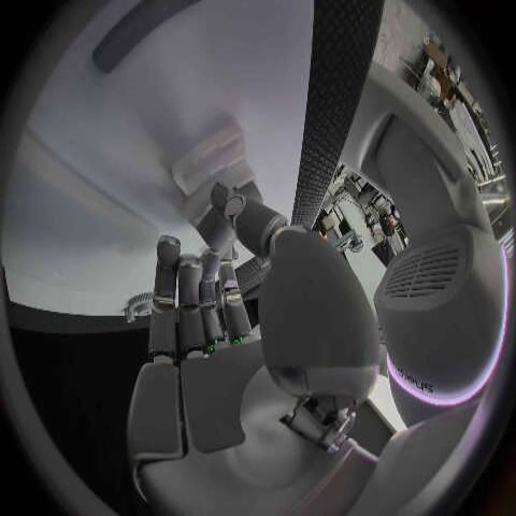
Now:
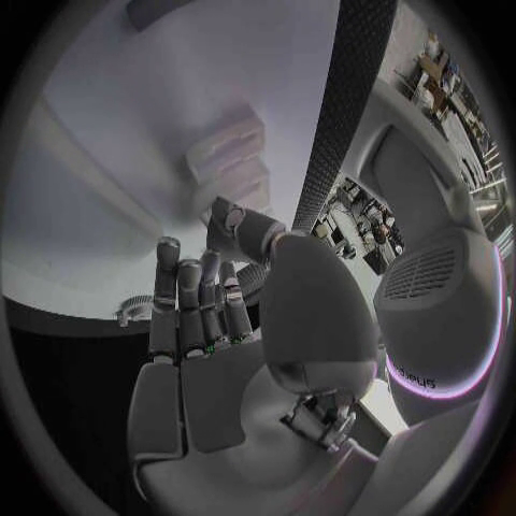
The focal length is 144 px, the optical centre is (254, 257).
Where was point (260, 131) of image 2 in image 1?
[241, 138]
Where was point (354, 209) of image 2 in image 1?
[361, 199]
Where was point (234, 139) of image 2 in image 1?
[215, 148]
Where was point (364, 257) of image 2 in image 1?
[373, 248]
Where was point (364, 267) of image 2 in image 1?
[373, 259]
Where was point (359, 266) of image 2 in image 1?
[367, 258]
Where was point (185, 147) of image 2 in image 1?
[171, 161]
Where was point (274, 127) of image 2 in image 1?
[257, 129]
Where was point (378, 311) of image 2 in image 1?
[379, 310]
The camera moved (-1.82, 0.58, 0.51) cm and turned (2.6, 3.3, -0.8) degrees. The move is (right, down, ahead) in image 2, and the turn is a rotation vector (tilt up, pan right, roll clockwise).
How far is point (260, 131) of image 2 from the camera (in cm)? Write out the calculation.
Match in image 1: (241, 138)
Lens distortion: too large to triangulate
Estimated depth ≈ 8.5 cm
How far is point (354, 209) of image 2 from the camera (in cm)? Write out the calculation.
Match in image 1: (361, 199)
Lens distortion: too large to triangulate
Estimated depth ≈ 201.3 cm
